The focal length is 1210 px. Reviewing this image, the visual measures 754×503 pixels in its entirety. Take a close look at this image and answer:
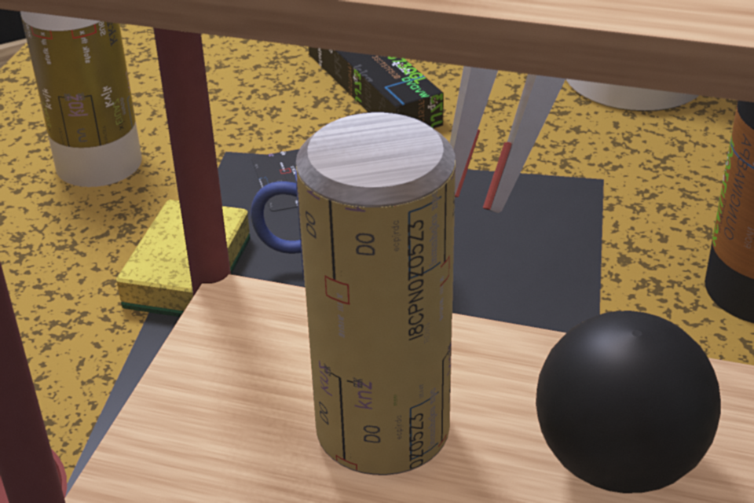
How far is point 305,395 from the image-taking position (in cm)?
50.0

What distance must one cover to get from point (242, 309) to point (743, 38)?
0.32m

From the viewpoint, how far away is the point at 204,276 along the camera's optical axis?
0.56m

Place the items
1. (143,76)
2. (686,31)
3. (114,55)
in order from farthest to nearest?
(143,76) → (114,55) → (686,31)

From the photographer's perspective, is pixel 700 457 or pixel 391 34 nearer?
pixel 391 34

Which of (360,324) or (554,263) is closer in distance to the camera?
(360,324)

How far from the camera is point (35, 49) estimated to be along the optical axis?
0.98m

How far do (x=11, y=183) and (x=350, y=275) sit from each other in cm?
72.8

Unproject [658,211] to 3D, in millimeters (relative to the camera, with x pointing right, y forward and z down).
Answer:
(233, 1004, -33)

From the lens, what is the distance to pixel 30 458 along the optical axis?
413mm

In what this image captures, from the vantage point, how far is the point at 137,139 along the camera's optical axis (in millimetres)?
1063

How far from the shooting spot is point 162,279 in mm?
899

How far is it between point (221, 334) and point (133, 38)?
0.80 meters

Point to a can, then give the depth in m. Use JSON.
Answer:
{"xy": [378, 288], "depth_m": 0.403}

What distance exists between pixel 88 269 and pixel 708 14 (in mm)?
755

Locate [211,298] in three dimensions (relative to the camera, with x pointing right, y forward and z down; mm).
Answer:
(-75, 551, 21)

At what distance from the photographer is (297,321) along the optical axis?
537 millimetres

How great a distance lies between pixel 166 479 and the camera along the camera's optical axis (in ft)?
1.53
